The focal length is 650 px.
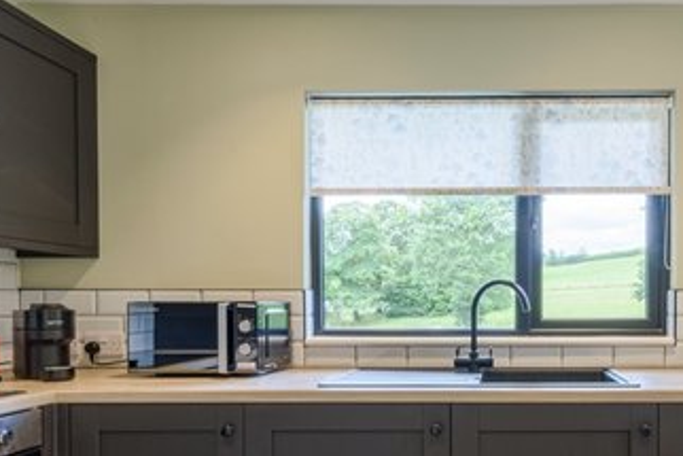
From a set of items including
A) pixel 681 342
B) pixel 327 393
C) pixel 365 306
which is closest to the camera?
pixel 327 393

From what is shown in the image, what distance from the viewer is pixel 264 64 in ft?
9.10

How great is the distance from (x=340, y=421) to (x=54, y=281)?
1.46m

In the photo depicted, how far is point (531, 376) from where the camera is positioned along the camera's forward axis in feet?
7.47

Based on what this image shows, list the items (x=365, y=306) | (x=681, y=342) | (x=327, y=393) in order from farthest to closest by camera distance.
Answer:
(x=365, y=306) → (x=681, y=342) → (x=327, y=393)

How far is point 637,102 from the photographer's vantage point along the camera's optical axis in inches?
97.7

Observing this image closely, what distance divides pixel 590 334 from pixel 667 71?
1077 mm

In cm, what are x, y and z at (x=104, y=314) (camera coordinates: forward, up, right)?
(277, -36, -88)

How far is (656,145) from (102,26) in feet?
7.30

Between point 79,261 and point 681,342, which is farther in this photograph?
point 79,261

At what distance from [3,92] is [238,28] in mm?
852

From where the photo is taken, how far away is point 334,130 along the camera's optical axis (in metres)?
2.73

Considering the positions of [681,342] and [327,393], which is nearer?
[327,393]

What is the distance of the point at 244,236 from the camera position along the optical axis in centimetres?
272

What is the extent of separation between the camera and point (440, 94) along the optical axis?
2.64 metres

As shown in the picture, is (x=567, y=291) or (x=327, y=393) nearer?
(x=327, y=393)

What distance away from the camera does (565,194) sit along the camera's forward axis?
98.7 inches

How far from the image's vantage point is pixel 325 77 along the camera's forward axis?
272 cm

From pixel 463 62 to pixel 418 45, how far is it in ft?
0.62

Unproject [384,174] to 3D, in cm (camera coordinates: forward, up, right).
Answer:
(266, 20, 20)

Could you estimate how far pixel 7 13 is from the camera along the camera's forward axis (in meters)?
2.45

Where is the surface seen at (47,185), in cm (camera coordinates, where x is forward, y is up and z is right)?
(258, 12, -98)

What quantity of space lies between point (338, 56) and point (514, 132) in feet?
2.48
